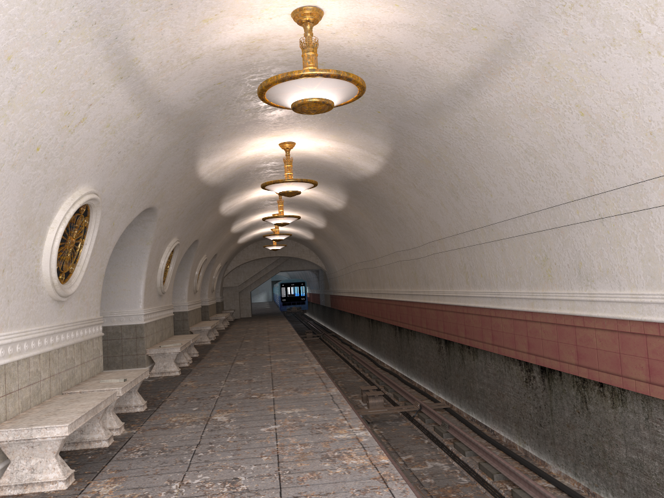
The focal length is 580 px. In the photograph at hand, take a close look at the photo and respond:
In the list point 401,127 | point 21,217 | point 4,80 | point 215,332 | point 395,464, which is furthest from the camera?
point 215,332

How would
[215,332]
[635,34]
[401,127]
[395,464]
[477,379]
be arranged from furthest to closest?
1. [215,332]
2. [477,379]
3. [401,127]
4. [395,464]
5. [635,34]

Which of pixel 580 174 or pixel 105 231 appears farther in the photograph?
pixel 105 231

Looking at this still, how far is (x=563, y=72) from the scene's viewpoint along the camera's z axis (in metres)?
4.89

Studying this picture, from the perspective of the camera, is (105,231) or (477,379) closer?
(105,231)

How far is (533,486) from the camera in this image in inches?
244

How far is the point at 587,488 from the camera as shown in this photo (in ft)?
20.9

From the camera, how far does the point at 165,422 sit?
6628 mm

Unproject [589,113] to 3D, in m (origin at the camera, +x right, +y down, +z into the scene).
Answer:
(2.24, -1.18, 5.00)

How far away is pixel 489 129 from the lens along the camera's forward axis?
6548 millimetres

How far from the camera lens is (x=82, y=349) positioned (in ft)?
22.4

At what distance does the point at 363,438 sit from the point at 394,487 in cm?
135

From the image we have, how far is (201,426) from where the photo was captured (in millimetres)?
6295

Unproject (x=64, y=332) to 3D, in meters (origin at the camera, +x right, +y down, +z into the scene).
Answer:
(-2.91, 0.91, 6.25)

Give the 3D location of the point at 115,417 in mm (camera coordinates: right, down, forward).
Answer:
(-2352, 1825, 6236)

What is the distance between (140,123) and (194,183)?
158 inches

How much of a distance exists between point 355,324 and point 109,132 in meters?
18.0

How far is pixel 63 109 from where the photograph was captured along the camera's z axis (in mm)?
4658

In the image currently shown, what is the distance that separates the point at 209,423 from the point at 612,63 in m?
5.28

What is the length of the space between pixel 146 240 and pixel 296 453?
20.0 feet

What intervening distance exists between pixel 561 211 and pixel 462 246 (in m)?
3.28

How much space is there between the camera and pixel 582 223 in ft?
19.5
